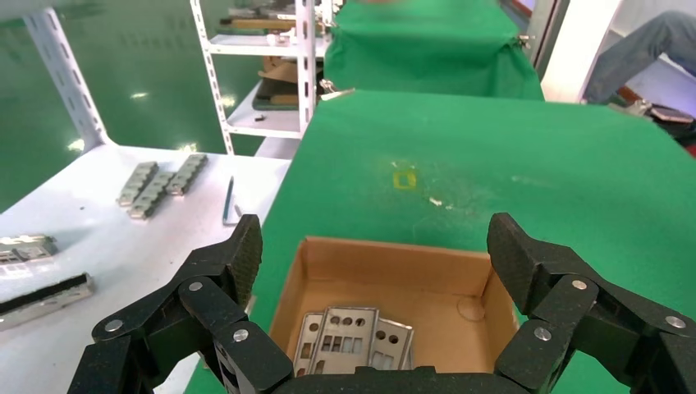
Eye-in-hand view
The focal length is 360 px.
camera-to-spot at pixel 253,228 minus camera-to-spot at pixel 518,360? Report lengths in centimetres.
=> The spot at pixel 253,228 is farther from the camera than the spot at pixel 518,360 by 6.6 centimetres.
camera-to-spot at pixel 124,264 minus camera-to-spot at pixel 380,313? Report lengths in centimetres.
=> The spot at pixel 124,264 is farther from the camera than the spot at pixel 380,313 by 18.4 centimetres.
camera-to-spot at pixel 240,71 minus camera-to-spot at pixel 255,233? Report lengths in centimetres.
=> The spot at pixel 240,71 is farther from the camera than the spot at pixel 255,233 by 243.8 centimetres.
Depth reading at the spot at pixel 438,71? Report lengths in centimetres.
=> The spot at pixel 438,71 is at a depth of 122.3 centimetres.
What is the direct line distance between the spot at pixel 438,71 and the spot at pixel 518,360? Report lengths in centimetres.
=> From the spot at pixel 438,71 to the spot at pixel 518,360 it is 127.1 centimetres.
